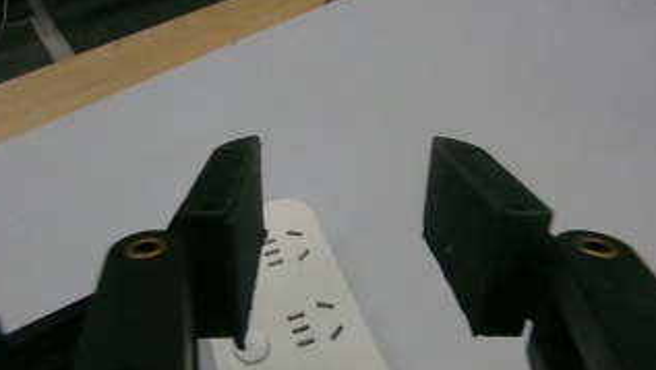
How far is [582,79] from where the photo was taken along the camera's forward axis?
14.96 inches

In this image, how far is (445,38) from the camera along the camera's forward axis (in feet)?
1.359

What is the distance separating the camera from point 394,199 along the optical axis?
0.943ft

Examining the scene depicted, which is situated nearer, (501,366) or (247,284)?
(247,284)

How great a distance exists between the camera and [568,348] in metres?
0.072

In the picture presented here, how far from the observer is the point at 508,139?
32.9cm

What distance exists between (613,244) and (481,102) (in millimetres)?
298

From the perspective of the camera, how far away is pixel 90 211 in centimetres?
26.9

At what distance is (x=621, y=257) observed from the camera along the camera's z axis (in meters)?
0.073

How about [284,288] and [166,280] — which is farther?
[284,288]

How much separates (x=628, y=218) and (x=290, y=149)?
0.725 feet

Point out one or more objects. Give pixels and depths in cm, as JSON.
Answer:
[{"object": "power strip", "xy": [311, 360], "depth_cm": 18.8}]

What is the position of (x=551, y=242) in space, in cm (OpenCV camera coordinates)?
(3.9, 1.0, 7.9)

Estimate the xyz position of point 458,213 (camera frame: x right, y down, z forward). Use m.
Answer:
(0.027, 0.006, 0.093)

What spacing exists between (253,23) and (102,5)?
4.937ft

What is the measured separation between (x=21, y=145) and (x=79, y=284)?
0.437ft

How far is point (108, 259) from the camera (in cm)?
7.1

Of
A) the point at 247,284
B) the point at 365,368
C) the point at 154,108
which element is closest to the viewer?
the point at 247,284
